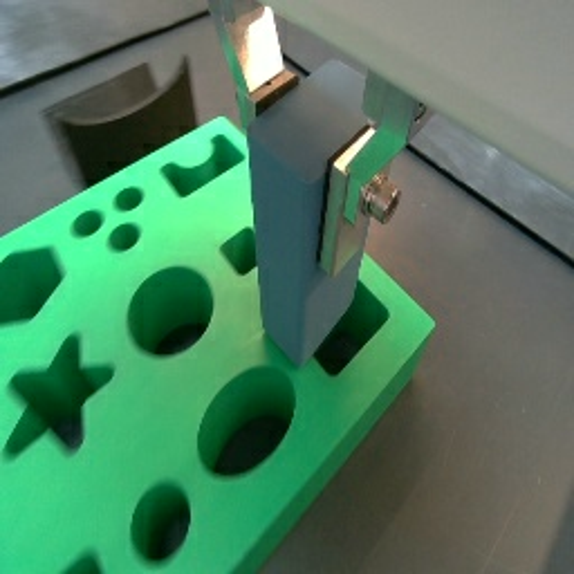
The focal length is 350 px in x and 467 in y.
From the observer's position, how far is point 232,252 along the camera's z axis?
25.2 cm

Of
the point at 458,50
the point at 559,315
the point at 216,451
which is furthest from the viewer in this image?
the point at 559,315

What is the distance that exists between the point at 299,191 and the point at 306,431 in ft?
0.33

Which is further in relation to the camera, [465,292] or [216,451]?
[465,292]

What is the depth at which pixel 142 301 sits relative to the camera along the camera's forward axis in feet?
0.76

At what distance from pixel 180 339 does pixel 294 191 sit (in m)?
0.17

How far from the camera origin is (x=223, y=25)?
0.375 ft

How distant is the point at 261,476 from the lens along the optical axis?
0.551 feet

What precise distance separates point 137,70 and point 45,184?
136 millimetres

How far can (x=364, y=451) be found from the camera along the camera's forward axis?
224 millimetres

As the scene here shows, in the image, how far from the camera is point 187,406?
0.607ft

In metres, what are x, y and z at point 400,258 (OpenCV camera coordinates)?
(0.104, -0.020, 0.303)

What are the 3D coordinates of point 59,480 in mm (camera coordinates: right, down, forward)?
(-106, 69, 166)

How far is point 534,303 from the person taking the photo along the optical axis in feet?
0.92

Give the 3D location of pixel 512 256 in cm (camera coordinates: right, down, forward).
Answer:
(20.3, -2.2, 30.4)

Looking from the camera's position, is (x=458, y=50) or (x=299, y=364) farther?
(x=299, y=364)

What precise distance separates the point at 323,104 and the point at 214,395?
4.82 inches

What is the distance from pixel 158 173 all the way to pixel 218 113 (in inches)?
6.37

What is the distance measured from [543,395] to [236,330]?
0.707 ft

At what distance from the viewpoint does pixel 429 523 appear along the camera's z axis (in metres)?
0.20

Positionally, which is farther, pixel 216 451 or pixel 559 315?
pixel 559 315

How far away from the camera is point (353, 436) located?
19.6 cm

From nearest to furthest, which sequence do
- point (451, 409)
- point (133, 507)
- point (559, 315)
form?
point (133, 507)
point (451, 409)
point (559, 315)
